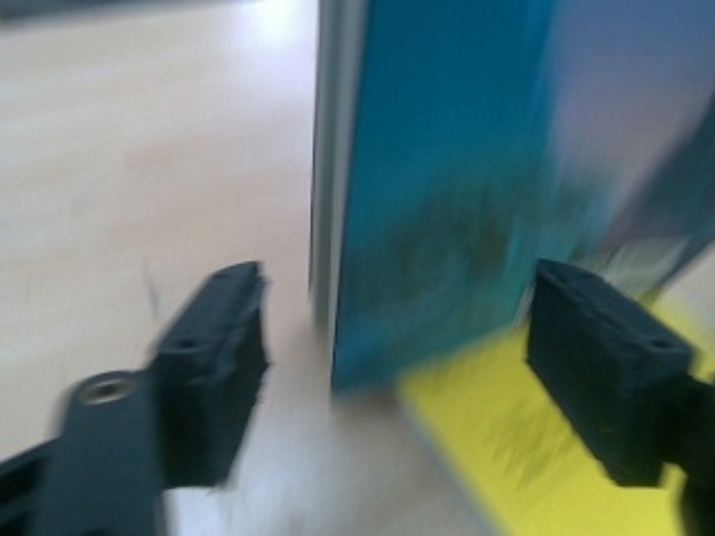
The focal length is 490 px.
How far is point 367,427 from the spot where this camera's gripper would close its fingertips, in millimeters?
98

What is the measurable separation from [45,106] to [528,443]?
12.87 inches

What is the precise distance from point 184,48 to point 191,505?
12.12 inches

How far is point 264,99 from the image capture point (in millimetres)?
317

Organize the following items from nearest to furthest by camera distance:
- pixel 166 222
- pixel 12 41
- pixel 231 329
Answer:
1. pixel 231 329
2. pixel 166 222
3. pixel 12 41

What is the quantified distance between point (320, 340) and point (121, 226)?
120 millimetres

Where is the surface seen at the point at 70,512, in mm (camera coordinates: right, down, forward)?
(-30, 25, 49)

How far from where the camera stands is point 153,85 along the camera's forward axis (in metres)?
0.32

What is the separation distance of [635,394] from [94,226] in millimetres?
244

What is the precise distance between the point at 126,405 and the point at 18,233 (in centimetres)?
22.0

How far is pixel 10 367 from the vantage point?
19.4 cm

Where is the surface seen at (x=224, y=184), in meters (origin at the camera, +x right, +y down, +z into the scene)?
(-0.074, -0.046, 0.267)

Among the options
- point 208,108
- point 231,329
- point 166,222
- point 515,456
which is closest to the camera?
point 231,329

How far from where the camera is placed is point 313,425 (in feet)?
0.63

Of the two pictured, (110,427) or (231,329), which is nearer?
(110,427)

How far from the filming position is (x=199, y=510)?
0.17m

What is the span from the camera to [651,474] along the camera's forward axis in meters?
0.09

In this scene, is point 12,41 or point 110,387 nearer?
point 110,387

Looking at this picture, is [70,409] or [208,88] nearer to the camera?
[70,409]

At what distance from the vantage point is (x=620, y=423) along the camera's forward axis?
83 mm

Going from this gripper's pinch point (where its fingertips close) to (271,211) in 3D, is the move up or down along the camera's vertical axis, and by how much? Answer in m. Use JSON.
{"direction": "up", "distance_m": 0.038}

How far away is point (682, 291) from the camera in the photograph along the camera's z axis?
0.829 feet

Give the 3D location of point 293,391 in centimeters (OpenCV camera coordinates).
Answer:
(-2.6, 5.1, 19.9)

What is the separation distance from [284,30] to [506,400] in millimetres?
319

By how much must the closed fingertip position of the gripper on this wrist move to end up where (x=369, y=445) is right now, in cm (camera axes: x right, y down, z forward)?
(-0.2, 6.2, 7.6)

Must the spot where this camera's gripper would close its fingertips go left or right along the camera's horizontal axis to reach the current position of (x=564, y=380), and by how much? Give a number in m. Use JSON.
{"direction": "right", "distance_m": 0.035}

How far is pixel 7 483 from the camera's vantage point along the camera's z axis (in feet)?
0.20
